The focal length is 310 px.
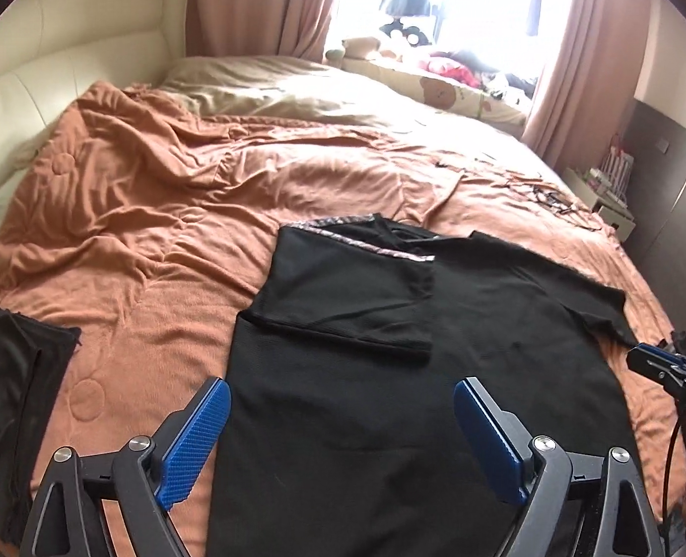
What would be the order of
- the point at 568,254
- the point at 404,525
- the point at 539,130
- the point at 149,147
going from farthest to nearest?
the point at 539,130
the point at 568,254
the point at 149,147
the point at 404,525

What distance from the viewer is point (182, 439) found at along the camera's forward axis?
7.2 cm

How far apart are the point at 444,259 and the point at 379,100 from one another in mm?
761

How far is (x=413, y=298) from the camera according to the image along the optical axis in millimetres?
408

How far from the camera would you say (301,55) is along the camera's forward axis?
113.4 cm

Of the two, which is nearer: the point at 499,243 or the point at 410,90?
the point at 499,243

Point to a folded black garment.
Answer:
(5,387)

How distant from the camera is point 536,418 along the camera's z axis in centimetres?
28.9

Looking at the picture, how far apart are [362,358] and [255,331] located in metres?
0.12

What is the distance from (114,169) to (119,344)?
0.36 metres

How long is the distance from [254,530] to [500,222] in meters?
0.67

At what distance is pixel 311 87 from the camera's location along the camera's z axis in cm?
88.8

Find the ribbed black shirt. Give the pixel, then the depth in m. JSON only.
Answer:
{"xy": [387, 397], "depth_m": 0.297}

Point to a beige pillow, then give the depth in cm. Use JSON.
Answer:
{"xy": [258, 84], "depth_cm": 86.8}

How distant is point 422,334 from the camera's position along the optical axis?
36.2 cm

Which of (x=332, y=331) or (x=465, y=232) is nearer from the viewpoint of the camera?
(x=332, y=331)

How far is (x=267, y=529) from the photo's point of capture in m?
0.18

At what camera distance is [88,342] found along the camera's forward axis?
276mm

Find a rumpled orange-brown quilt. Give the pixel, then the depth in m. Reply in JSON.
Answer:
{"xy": [178, 173], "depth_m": 0.497}

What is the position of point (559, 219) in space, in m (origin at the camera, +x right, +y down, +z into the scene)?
(0.589, -0.168, 0.674)

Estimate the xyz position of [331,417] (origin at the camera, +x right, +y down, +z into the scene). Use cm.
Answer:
(-1.0, 13.3, 27.1)
